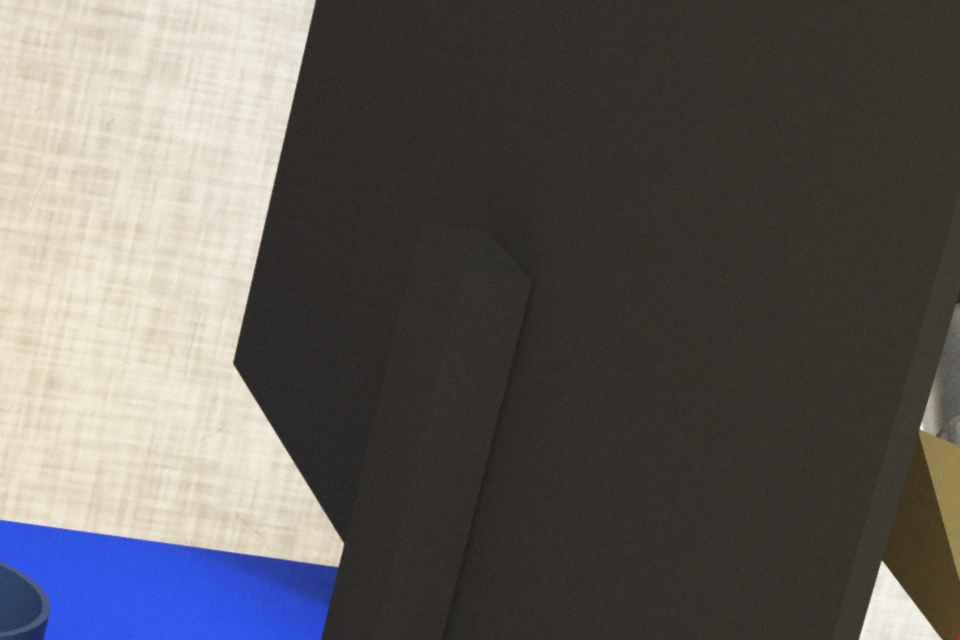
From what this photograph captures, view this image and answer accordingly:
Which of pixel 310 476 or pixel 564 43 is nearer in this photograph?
pixel 564 43

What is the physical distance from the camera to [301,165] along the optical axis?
147.0cm

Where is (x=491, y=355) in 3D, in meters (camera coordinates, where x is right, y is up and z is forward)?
(0.004, -0.012, 1.191)

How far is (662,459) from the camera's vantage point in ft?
3.486

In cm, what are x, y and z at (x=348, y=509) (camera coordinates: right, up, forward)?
(-5.1, -7.4, 134.7)

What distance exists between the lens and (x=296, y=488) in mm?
1959

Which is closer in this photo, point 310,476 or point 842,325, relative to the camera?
point 842,325

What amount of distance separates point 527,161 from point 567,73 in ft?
0.134

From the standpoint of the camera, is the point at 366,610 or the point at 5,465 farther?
the point at 5,465

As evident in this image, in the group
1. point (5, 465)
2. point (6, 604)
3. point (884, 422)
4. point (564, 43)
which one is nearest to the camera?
point (884, 422)

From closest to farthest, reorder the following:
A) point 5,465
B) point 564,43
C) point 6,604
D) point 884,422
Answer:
point 884,422 < point 564,43 < point 6,604 < point 5,465

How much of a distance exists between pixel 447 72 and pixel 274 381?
214 millimetres

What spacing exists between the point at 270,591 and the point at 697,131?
0.608 metres

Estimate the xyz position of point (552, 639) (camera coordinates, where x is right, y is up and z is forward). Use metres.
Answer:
(0.024, -0.105, 1.128)

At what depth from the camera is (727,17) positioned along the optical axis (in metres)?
1.061

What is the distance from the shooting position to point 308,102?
4.831 ft

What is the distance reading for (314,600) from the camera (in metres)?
1.627

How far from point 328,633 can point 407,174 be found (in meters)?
0.187

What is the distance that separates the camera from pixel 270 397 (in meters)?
1.467

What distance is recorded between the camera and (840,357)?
95.5 cm

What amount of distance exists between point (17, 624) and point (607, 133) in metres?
0.332

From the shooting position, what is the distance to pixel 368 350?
1.350 meters

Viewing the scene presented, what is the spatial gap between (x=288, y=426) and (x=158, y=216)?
1.548 ft
